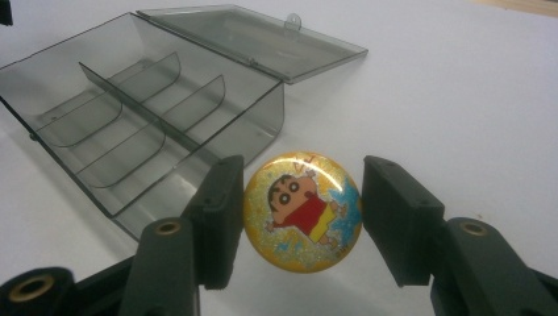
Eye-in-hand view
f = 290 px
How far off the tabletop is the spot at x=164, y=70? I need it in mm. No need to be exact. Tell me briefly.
Its height is 16 millimetres.
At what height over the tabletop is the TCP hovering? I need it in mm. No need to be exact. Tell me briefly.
The drop is 65 millimetres.
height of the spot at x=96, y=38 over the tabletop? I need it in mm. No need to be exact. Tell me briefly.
It's 38 millimetres up.
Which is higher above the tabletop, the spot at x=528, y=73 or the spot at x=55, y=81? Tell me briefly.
The spot at x=55, y=81 is higher.
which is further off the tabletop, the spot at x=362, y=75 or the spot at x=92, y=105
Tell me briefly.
It's the spot at x=92, y=105.
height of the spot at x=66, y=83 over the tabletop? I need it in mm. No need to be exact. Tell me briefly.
Its height is 15 millimetres.
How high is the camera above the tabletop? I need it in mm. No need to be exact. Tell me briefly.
It's 157 millimetres up.
